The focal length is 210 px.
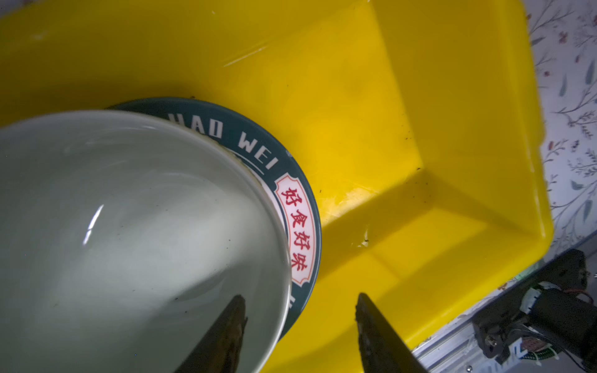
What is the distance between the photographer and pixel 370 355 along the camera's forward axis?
0.078 meters

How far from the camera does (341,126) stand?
20.6 cm

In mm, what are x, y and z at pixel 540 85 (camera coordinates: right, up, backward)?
(298, 117, -258)

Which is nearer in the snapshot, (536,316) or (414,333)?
(414,333)

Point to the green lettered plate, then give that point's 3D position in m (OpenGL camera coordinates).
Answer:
(258,151), at (-0.030, 0.024, -0.156)

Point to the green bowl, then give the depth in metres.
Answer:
[129,210], 0.143 metres

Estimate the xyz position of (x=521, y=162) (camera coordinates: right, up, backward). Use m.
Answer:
(0.154, 0.016, -0.145)

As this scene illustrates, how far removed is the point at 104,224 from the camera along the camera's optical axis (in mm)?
138

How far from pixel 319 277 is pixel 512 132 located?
19.3cm

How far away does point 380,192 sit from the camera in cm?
22.6

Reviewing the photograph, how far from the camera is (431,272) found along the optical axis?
17.3 centimetres

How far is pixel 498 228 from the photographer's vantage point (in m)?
0.178

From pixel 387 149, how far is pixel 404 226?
3.34 inches

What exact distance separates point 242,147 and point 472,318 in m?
0.374

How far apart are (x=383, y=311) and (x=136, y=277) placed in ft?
0.612

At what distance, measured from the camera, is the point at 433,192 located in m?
0.235

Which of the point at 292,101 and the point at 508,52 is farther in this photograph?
the point at 292,101

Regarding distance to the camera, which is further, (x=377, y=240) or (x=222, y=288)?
(x=377, y=240)

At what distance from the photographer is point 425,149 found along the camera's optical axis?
0.712 feet
